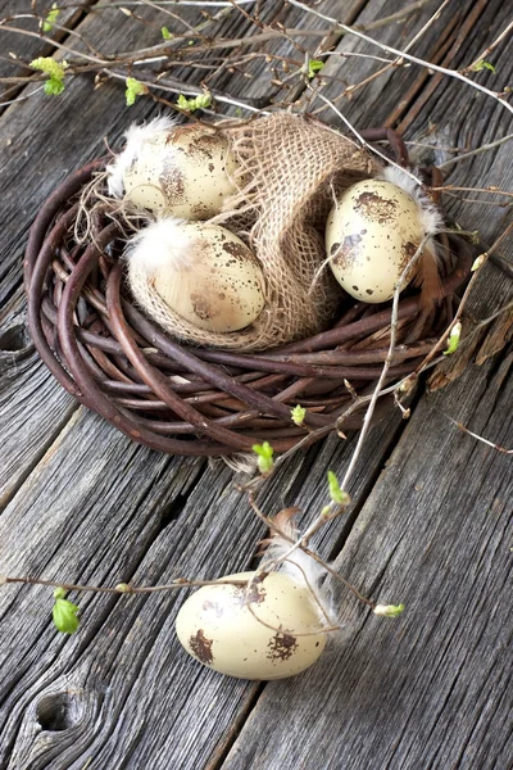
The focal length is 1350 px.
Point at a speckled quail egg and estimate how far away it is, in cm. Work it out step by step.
Pixel: (245, 634)
Edges: (176, 624), (326, 634)
Size in pixels = sqrt((326 - 176)**2 + (634 - 624)**2) = 150 px
Real size ~ 3.4 cm
Depth = focal length * real size / size in pixels = 1350 * 3.4 / 150 = 30.6 cm
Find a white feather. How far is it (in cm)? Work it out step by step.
Pixel: (134, 150)
Edges: (108, 186), (162, 116)
Size in pixels = sqrt((162 - 108)**2 + (186 - 116)**2) = 88 px
Real size ~ 2.2 cm
Depth = focal length * real size / size in pixels = 1350 * 2.2 / 88 = 33.8 cm
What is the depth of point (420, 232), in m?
0.33
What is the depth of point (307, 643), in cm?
30.7
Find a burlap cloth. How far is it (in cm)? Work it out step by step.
Pixel: (281, 226)
Edges: (248, 349), (309, 121)
Size in pixels = sqrt((309 - 248)**2 + (349 - 121)**2) = 236 px
Real size ~ 5.9 cm
Depth = focal length * real size / size in pixels = 1350 * 5.9 / 236 = 33.8 cm
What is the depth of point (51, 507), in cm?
34.3
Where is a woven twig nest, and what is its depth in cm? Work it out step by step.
Pixel: (205, 374)
Edges: (28, 316), (405, 374)
Size in pixels = sqrt((405 - 28)**2 + (374 - 316)**2) = 381 px
Real size ~ 9.3 cm
Depth = focal length * real size / size in pixels = 1350 * 9.3 / 381 = 33.0 cm
